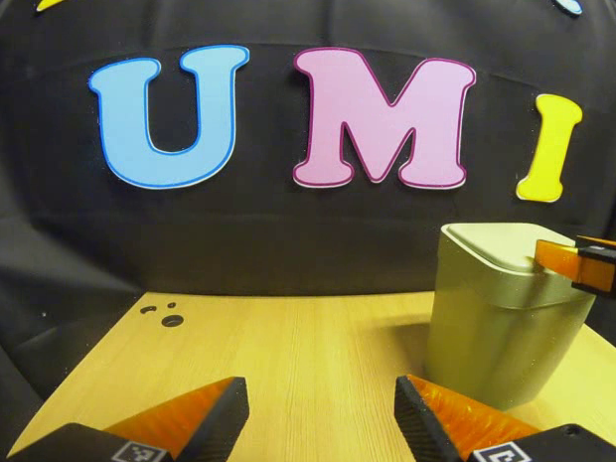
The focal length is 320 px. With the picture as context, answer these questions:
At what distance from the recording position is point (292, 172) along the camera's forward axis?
1.906 feet

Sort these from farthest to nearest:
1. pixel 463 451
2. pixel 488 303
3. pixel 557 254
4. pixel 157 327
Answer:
pixel 157 327 → pixel 488 303 → pixel 557 254 → pixel 463 451

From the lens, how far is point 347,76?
51.0cm

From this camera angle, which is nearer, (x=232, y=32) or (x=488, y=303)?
(x=488, y=303)

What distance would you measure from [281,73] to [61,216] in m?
0.57

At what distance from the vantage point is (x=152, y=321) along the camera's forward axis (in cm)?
63.0

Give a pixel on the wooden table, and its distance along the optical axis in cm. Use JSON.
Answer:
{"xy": [296, 352], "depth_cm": 54.9}

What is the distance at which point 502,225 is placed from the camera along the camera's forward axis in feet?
1.49

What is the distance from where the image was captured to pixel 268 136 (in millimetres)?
549

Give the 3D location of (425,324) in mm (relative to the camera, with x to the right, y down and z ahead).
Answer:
(254, 228, 626)

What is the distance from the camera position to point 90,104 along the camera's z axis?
46.8cm

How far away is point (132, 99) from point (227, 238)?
37.3 centimetres

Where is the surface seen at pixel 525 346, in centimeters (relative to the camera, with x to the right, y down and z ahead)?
(27.0, 16.1, 30.4)

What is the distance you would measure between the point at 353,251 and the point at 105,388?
1.900 feet

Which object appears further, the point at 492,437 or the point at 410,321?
the point at 410,321

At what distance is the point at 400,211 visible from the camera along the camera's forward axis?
2.068 feet

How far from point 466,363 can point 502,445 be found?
33.9cm

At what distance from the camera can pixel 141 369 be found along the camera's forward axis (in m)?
0.47

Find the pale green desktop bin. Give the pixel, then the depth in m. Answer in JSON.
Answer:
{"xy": [504, 316], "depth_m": 0.296}
